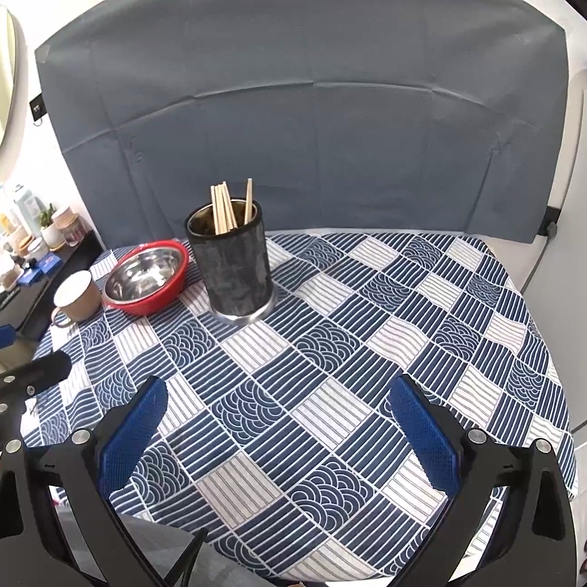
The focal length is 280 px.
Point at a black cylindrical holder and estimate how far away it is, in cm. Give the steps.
Location: (231, 262)
Endpoints: (199, 269), (267, 257)
Span in the image = √((267 - 199)² + (269 - 257)²) = 69 px
Actual span ≈ 9.5 cm
Distance = focal length × actual span / span in the image = 280 × 9.5 / 69 = 38.6 cm
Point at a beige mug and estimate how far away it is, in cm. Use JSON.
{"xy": [76, 298], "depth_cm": 42.9}
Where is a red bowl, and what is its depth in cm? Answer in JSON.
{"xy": [154, 302], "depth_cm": 42.5}
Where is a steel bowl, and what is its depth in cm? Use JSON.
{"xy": [144, 274], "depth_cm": 51.3}
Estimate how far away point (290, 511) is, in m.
0.238
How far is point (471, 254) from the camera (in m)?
0.479
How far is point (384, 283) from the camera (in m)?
0.458
